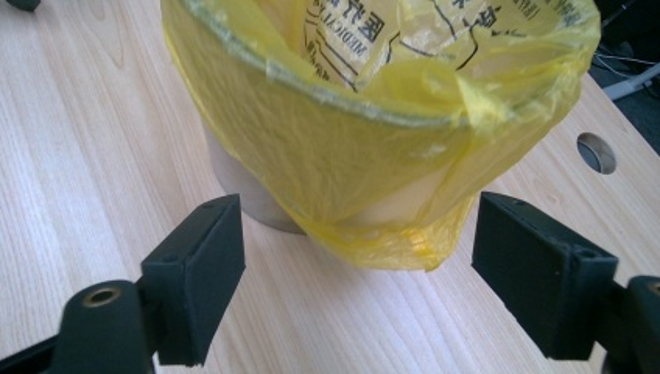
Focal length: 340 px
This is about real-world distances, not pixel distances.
Could you work out the distance between the spot at (248,245) and the spot at (391,357)? Approximately 12.0 cm
At what distance from the camera does the spot at (248,245) appear? Approximately 22.6 cm
Please tell me the depth of the spot at (153,28) as seen from the camera. Approximately 27.3 cm
Of the two, the spot at (439,279) and the spot at (77,217), which one is farther back? The spot at (439,279)
how far the spot at (184,141) from the spot at (617,220) Approximately 39.6 cm
Answer this for the image: the spot at (617,220) closer to the camera than the spot at (184,141)? Answer yes or no. No
What distance separates the spot at (391,357) from the camera? Approximately 22.2 cm
Say how far the spot at (439,279) is from the spot at (77,217). Approximately 24.7 cm
